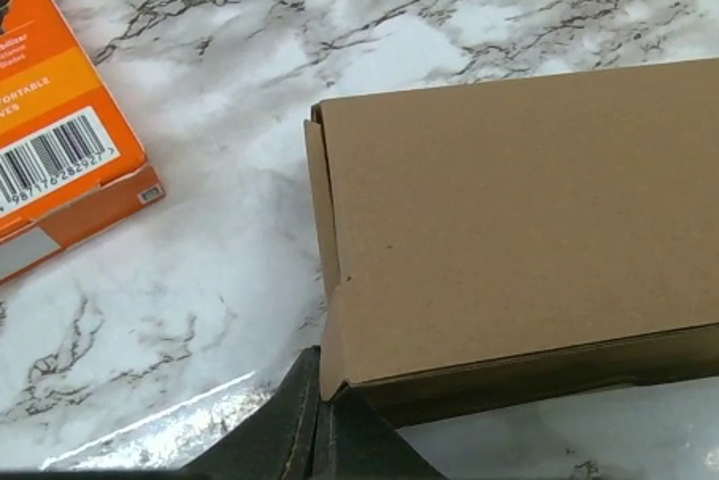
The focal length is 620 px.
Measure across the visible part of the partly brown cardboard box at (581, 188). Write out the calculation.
Actual size: about 8.8 cm
Endpoints: (570, 76), (603, 389)
Apparent size = sqrt((603 - 570)^2 + (389 - 76)^2) = 315 px
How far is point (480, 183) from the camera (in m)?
0.135
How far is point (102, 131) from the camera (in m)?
0.170
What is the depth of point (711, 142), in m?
0.141
